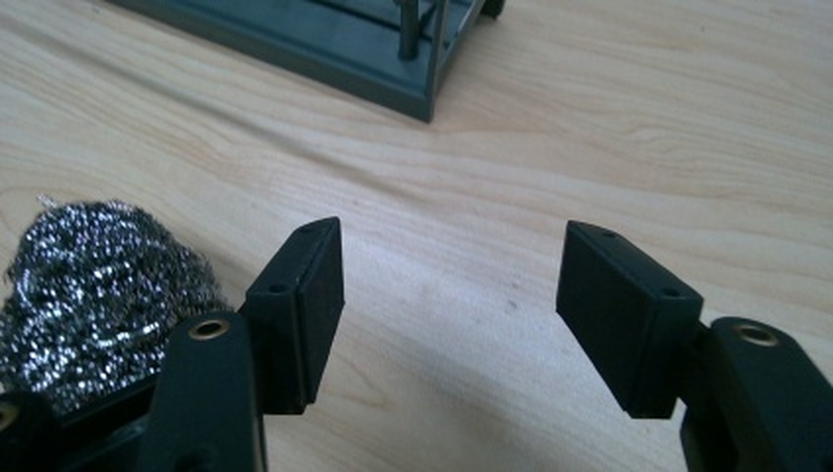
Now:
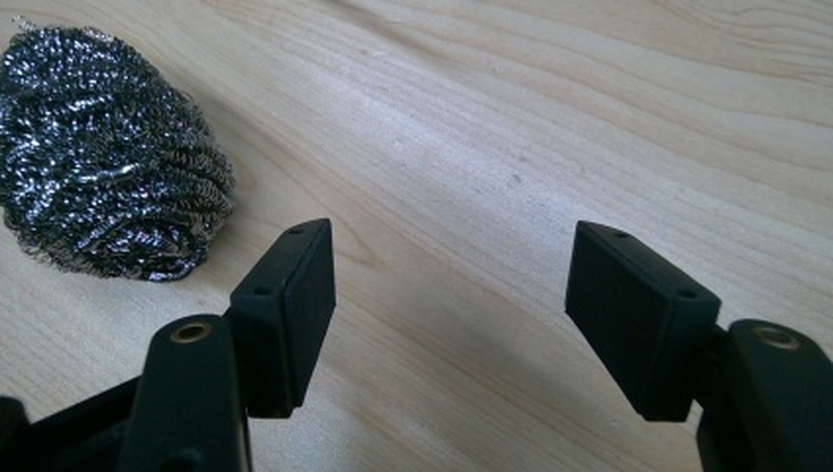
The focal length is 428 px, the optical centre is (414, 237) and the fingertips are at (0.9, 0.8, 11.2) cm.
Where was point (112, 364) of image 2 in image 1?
out of view
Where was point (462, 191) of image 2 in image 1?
[464, 322]
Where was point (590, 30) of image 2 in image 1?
[550, 172]
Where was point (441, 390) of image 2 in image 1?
out of view
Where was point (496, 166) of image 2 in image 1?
[491, 294]
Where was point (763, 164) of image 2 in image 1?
[724, 270]
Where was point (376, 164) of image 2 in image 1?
[377, 303]
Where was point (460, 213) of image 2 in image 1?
[465, 343]
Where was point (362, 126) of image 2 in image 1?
[361, 269]
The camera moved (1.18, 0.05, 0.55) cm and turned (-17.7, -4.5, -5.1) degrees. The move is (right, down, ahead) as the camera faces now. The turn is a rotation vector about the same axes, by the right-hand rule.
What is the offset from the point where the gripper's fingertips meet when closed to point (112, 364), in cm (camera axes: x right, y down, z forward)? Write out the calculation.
In image 1: out of view, so can't triangulate
Estimated depth ≈ 12.8 cm
Right of the camera = (x - centre x) * depth / focal length = (112 - 414) * 12.8 / 428 = -9.0 cm
Down from the camera = (y - centre y) * depth / focal length = (364 - 237) * 12.8 / 428 = 3.8 cm
From the fingertips = (right, down, depth) - fingertips = (-9.0, 3.8, 12.8) - (0.9, 0.8, 11.2) = (-9.9, 3.0, 1.6) cm
Would the fingertips close on that exact spot? no
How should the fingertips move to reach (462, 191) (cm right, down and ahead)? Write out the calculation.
In image 1: (464, 322)
Lens distortion: small
Corrected for the turn = (464, 322) rotated by (17.7, 4.5, 5.1) degrees = (496, 194)
Disparity in x = 496 - 462 = 34 px
Pixels from centre = 496 - 414 = 82 px
Depth = (focal length * move right - pixels from centre * move ahead) / disparity = (428 * 1.18 - 82 * 0.55) / 34 = (505.04 - 45.1) / 34 = 459.94 / 34 = 13.5 cm
Right of the camera = (x - centre x) * depth / focal length = (462 - 414) * 13.5 / 428 = 1.5 cm
Down from the camera = (y - centre y) * depth / focal length = (191 - 237) * 13.5 / 428 = -1.5 cm
From the fingertips = (right, down, depth) - fingertips = (1.5, -1.5, 13.5) - (0.9, 0.8, 11.2) = (0.6, -2.3, 2.3) cm
Would the fingertips close on that exact spot? no
